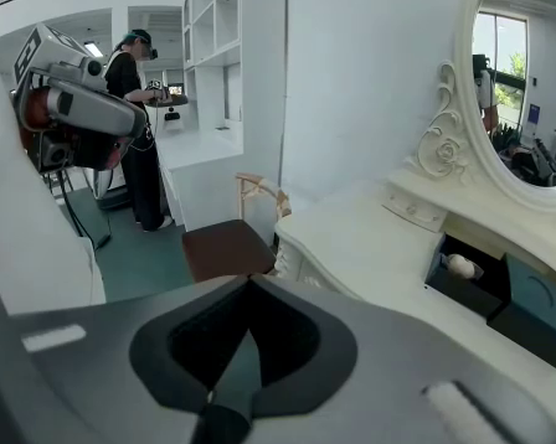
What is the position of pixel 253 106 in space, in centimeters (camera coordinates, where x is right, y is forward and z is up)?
(-10.3, 76.0, 53.8)

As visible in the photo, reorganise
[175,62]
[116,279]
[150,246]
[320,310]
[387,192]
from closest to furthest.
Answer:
[320,310]
[387,192]
[116,279]
[150,246]
[175,62]

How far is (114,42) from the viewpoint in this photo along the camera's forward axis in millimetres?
1018

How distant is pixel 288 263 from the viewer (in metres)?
0.490

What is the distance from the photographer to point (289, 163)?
101.7 centimetres

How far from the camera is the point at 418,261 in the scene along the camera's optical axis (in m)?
0.374

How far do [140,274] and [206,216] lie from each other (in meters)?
0.717

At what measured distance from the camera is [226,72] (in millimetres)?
1095

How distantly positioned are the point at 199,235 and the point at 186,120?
56.92 inches

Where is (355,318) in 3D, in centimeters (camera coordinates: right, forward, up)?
(3.2, 7.4, -4.0)

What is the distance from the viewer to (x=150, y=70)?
9.704 ft

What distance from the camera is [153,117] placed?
1.408 m

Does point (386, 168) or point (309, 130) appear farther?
point (309, 130)

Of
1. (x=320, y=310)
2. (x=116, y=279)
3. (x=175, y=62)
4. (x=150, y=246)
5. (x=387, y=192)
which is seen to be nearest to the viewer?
(x=320, y=310)

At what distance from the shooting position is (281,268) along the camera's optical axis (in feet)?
1.746

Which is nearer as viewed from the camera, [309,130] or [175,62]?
[309,130]

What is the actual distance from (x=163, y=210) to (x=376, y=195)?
1690 mm

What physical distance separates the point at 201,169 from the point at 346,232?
2.144 feet

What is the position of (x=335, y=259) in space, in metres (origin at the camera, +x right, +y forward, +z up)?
(0.113, 0.371, -0.075)

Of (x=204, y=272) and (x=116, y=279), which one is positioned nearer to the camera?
(x=204, y=272)

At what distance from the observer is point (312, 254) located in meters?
0.381

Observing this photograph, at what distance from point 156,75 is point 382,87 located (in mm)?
5423

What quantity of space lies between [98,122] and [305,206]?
1001 millimetres
